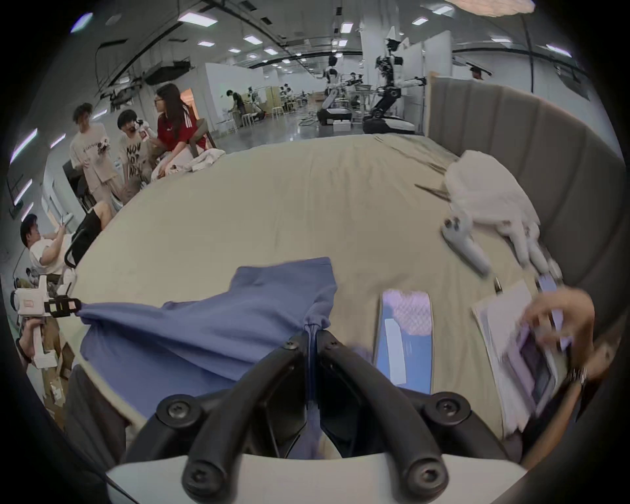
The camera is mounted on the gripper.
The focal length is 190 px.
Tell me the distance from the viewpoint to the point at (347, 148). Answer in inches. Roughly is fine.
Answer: 26 inches
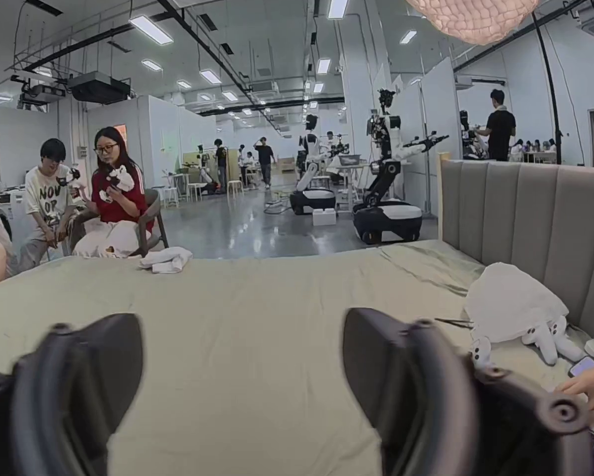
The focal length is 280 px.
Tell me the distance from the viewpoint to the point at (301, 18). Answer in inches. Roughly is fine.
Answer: 233 inches
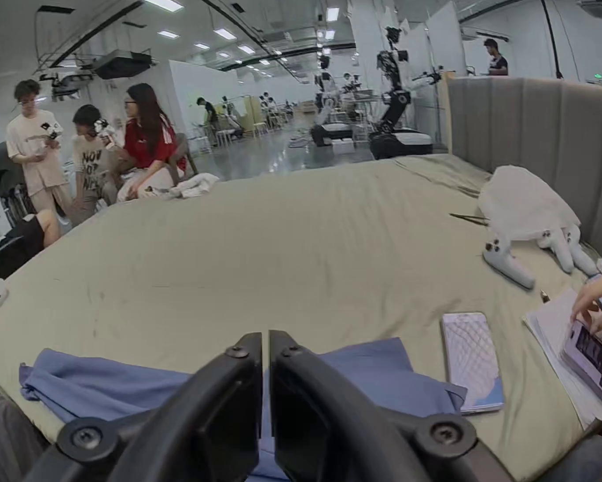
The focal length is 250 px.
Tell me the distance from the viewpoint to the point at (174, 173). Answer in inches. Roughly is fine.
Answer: 57 inches
